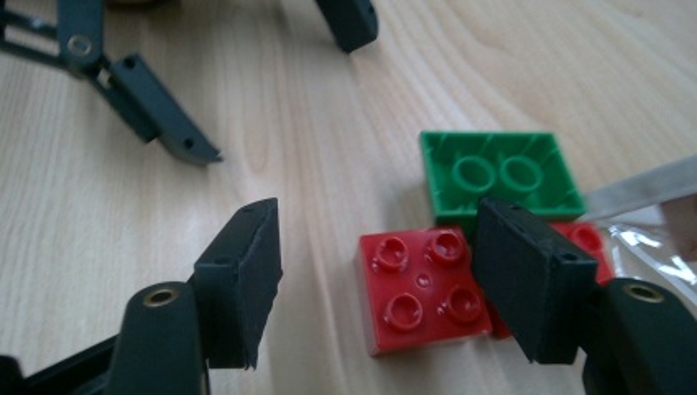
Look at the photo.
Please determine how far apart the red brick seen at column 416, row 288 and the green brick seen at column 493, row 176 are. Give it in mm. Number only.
37

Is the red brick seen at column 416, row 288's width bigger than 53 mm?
No.

